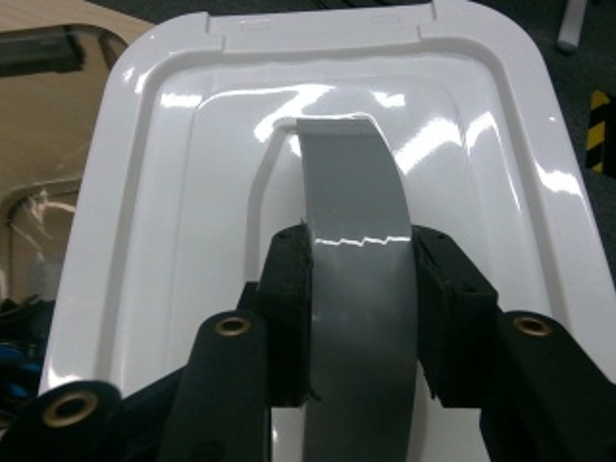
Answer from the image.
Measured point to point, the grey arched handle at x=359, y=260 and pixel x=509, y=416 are 4.0 cm apart.
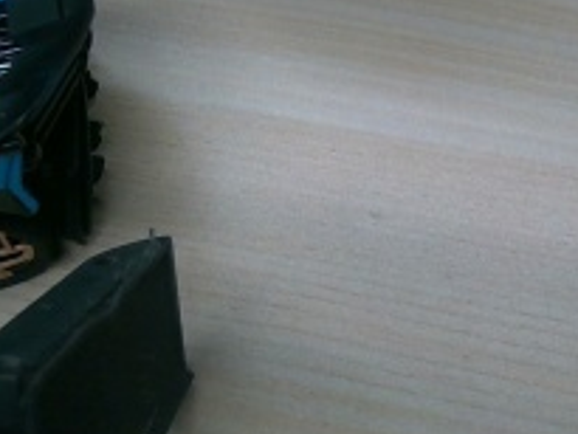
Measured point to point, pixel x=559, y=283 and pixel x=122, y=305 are 7.1 cm apart.
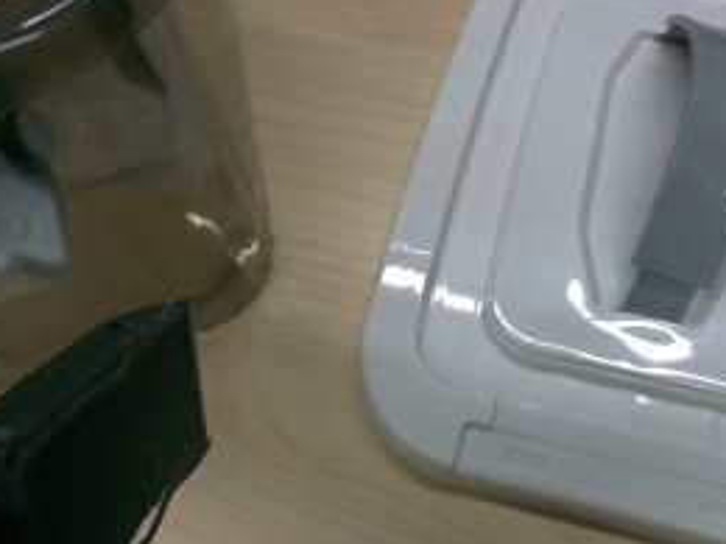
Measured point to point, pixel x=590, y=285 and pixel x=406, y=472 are 8.1 cm apart.
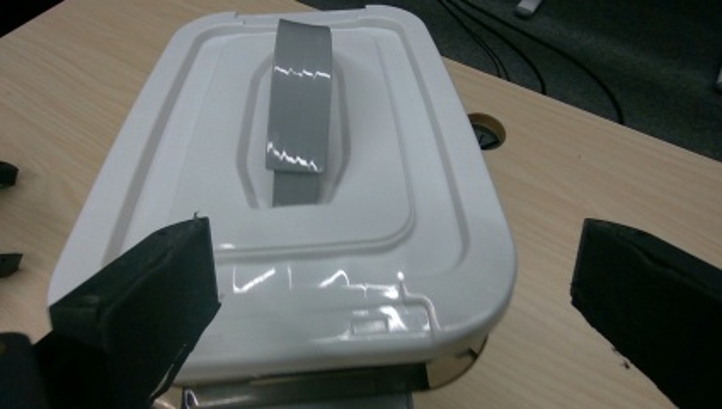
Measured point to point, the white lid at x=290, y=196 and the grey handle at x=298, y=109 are 4.2 cm apart.
